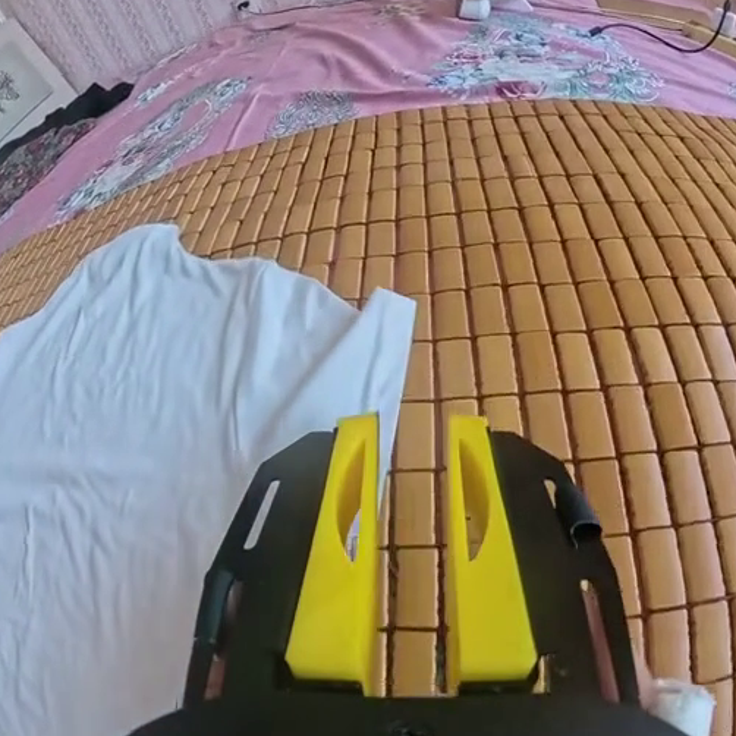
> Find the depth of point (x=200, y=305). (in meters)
Approx. 0.297 m.
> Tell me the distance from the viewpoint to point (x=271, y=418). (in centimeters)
Approx. 22.8 cm.
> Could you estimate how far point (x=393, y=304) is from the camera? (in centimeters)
Approx. 25.1 cm.
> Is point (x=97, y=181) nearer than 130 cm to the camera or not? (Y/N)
Y.
